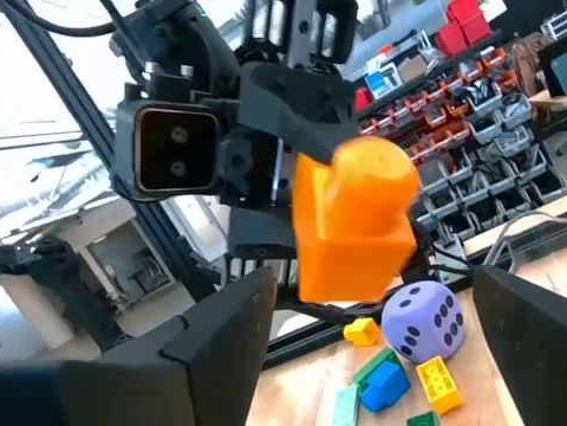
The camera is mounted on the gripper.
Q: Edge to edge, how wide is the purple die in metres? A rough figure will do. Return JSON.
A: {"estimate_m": 0.10}
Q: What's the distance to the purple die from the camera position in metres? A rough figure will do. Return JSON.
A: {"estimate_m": 0.47}
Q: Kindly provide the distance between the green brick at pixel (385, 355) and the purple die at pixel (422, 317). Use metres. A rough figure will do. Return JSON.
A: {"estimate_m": 0.08}
